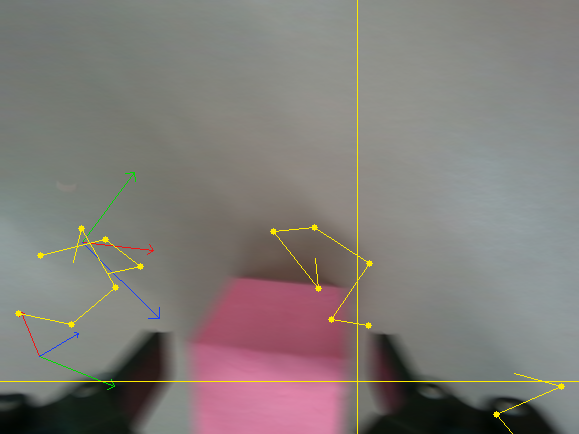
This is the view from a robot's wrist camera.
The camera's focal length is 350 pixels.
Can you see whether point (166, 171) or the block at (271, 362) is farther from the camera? Point (166, 171)
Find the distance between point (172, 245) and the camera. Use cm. 18.9 centimetres
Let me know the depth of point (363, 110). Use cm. 16.0 centimetres
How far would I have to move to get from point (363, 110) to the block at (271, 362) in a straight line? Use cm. 11.4 centimetres
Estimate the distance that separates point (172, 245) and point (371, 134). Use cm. 11.8 centimetres
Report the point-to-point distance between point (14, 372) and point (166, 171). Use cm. 17.6 centimetres
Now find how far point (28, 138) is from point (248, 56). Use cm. 12.5 centimetres
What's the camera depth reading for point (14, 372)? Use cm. 22.6 centimetres
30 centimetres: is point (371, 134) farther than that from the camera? No
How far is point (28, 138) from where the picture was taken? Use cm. 18.3 centimetres
